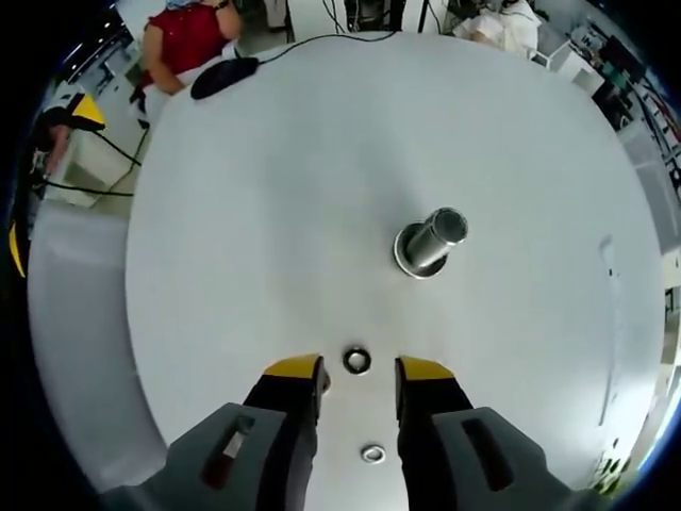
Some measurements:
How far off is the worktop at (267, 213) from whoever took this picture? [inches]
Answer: Roughly 6.6 in.
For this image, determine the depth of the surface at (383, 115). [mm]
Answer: Roughly 185 mm.
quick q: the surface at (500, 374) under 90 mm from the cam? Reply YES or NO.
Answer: NO.
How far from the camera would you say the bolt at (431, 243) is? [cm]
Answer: Roughly 9.9 cm.
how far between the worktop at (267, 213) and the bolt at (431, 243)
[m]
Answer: Roughly 0.127 m.
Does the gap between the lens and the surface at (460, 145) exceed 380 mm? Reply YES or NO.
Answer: NO.
